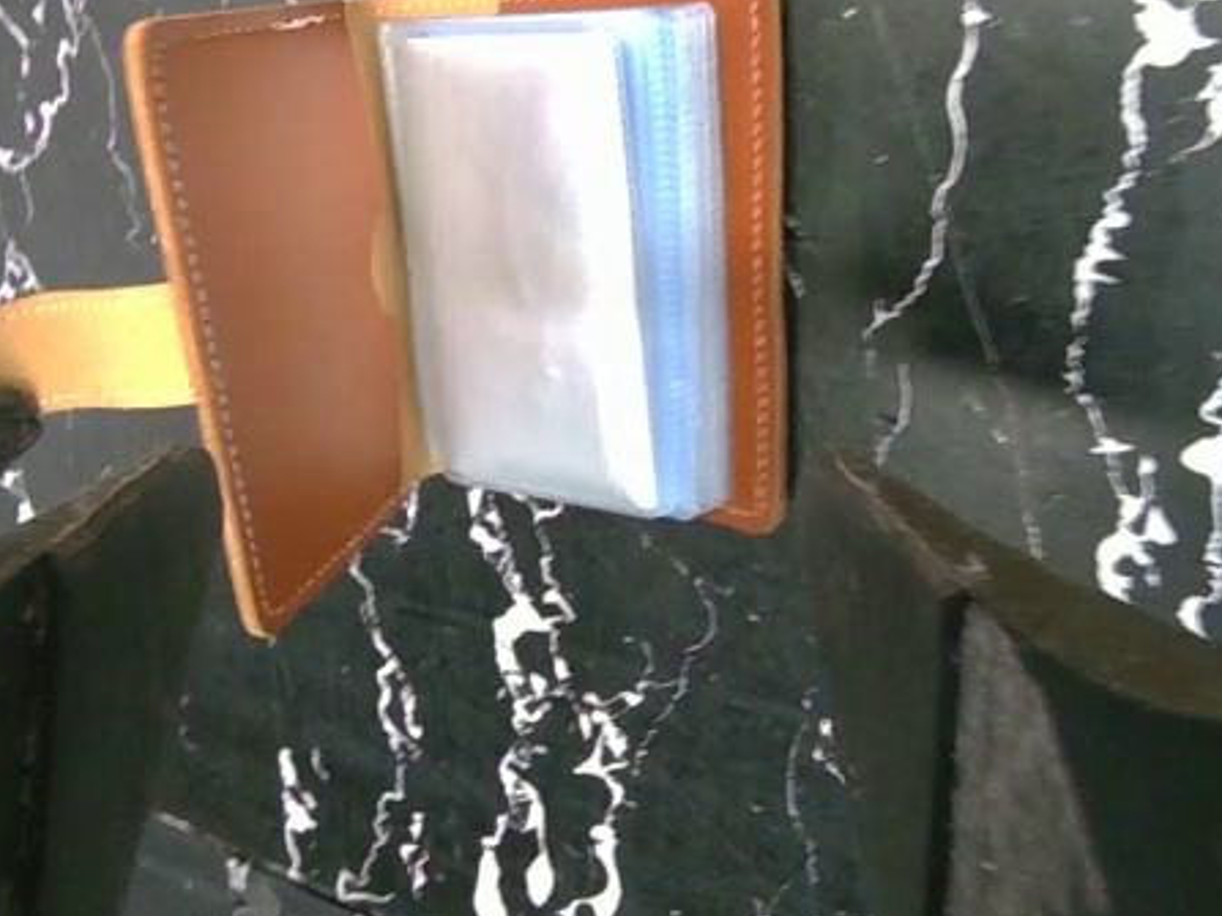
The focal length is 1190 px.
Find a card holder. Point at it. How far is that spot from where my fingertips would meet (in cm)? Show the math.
Where the fingertips would meet: pixel (499, 473), depth ≈ 14.9 cm
Card holder: pixel (274, 326), depth ≈ 19.6 cm
Ahead = object depth − fingertip depth = 19.6 − 14.9 = 4.7 cm
Right of the fingertips ≈ -4.0 cm
Down from the fingertips ≈ -1.9 cm
Distance = √(ahead² + right² + down²) = √(4.7² + (-4.0)² + (-1.9)²) = 6.5 cm
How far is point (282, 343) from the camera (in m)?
0.198
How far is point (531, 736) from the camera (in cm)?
28.2
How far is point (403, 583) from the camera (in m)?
0.288
